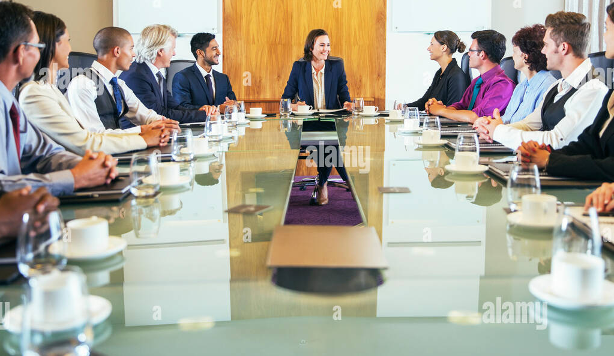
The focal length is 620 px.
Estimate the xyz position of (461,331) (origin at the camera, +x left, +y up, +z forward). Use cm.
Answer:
(-21, -21, 84)

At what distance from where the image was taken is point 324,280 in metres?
1.02

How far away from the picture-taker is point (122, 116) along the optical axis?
3.83m

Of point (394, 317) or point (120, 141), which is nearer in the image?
point (394, 317)

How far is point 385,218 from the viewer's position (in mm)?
1491

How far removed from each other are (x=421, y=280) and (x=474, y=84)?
12.5 ft

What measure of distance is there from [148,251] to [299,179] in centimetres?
525

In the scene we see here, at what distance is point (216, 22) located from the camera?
6.36 metres

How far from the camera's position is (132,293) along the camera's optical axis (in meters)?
1.00

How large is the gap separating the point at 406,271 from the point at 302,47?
563 centimetres

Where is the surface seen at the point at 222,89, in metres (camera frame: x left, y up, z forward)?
(0.76, 0.80, 5.68)

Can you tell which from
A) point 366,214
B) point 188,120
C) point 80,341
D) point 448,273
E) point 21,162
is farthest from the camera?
point 188,120

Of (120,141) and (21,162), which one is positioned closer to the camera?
(21,162)

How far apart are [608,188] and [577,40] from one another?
167 centimetres

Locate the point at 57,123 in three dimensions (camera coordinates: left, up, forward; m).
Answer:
(1.03, 0.22, 2.63)

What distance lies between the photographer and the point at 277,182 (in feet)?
6.39

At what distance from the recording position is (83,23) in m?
6.35

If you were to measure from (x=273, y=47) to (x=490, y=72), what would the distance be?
268 centimetres

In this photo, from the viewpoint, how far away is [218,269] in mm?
1120

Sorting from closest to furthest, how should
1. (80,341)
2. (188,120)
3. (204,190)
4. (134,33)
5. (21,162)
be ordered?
(80,341)
(204,190)
(21,162)
(188,120)
(134,33)

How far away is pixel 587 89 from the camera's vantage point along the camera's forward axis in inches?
104

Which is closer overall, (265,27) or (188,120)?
(188,120)

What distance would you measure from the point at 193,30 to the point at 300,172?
1.81 meters
